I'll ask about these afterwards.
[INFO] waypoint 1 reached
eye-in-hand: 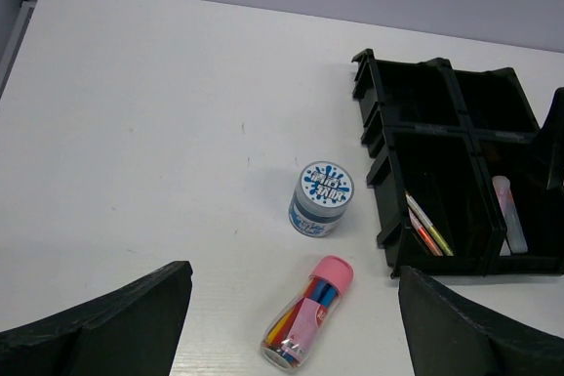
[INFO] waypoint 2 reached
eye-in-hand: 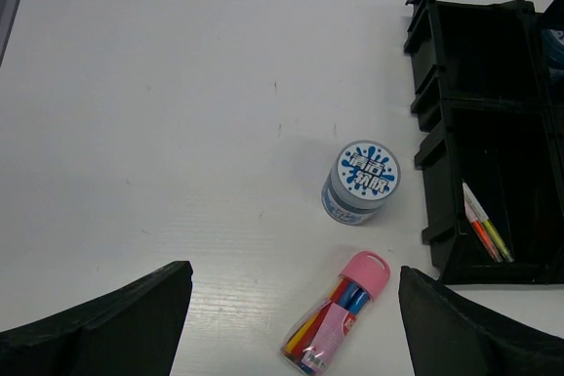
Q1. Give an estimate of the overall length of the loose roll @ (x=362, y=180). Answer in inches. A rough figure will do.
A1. 4in

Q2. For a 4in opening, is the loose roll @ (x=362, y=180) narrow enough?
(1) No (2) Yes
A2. (2)

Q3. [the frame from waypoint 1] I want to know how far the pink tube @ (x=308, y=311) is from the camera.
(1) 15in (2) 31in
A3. (1)

